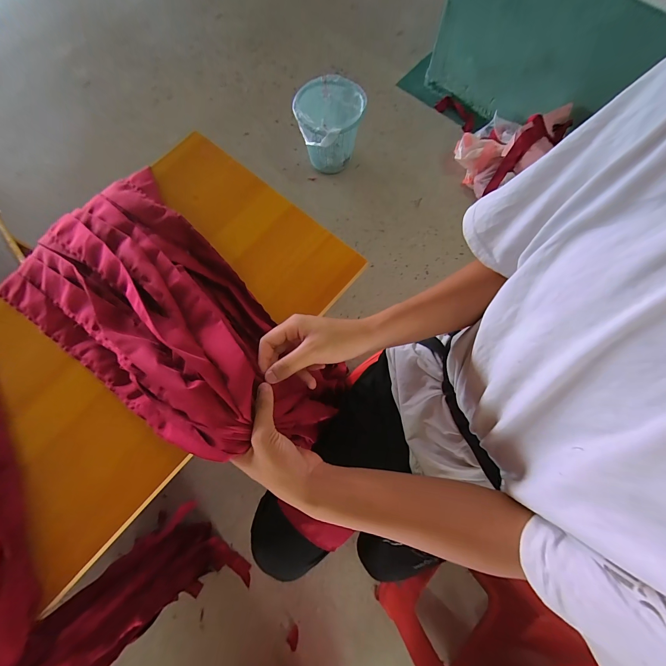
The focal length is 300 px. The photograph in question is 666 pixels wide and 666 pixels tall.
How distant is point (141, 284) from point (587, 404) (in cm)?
47.3

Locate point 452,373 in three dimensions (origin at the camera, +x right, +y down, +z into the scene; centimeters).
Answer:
(16.4, 5.6, 41.5)

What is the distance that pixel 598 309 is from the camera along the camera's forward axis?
0.641 feet

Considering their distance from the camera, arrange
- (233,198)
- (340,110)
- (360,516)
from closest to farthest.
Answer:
(360,516) < (233,198) < (340,110)

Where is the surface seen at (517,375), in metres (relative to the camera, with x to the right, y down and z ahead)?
(0.170, 0.039, 0.277)

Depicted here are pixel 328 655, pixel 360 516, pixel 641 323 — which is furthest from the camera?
pixel 328 655

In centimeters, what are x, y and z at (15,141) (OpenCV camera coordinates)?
(-147.5, -89.1, 139.6)

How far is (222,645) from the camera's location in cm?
89.9

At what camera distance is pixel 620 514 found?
20.7 centimetres

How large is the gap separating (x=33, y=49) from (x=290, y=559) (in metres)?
2.20

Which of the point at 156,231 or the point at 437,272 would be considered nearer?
the point at 156,231

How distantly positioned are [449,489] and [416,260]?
3.509 ft

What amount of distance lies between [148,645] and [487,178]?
2.03m

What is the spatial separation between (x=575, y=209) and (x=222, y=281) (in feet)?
1.31

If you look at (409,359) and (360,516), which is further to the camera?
(409,359)

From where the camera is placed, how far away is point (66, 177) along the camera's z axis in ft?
5.13

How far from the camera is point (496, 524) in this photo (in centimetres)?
29.9

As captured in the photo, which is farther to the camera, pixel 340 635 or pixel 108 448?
pixel 340 635

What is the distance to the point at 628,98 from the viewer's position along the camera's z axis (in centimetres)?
19.9

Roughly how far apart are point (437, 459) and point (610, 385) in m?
0.30

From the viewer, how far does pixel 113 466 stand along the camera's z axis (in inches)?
15.91

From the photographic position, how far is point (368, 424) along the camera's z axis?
1.743ft

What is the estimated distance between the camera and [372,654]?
939 mm
